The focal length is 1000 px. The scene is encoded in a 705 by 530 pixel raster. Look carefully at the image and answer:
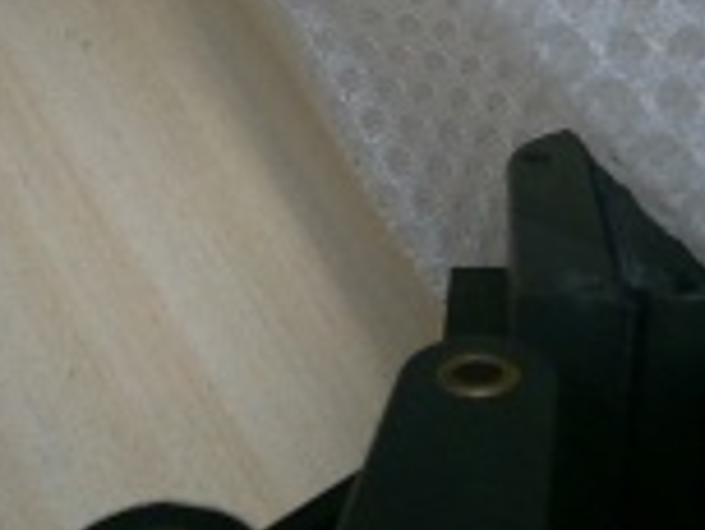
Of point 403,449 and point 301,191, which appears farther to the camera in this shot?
point 301,191

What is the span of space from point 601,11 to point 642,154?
13 millimetres

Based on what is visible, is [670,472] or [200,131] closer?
[670,472]

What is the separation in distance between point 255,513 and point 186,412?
0.01 m

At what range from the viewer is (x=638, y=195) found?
0.08m

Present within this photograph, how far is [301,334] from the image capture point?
0.11m

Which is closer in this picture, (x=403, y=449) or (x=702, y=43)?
(x=403, y=449)

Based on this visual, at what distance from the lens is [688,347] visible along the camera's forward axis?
70 mm

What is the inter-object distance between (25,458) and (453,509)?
70mm

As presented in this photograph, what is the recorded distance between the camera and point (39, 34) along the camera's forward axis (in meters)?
0.12

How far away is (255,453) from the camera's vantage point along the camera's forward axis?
11.0cm

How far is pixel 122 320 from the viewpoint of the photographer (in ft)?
0.37

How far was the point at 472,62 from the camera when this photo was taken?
0.09m

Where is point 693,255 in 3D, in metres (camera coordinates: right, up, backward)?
(0.027, 0.001, -0.076)

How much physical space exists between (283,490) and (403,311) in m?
0.02

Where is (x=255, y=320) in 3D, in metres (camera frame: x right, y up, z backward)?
(-0.010, -0.006, -0.112)

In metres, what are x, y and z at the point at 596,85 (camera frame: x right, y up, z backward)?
(0.021, 0.015, -0.083)

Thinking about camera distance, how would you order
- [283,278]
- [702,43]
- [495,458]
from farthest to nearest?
[283,278]
[702,43]
[495,458]

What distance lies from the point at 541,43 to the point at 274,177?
1.54 inches

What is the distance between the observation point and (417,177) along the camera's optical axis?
98 mm

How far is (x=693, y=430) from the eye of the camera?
71mm

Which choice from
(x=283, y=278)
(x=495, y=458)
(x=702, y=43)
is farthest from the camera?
(x=283, y=278)
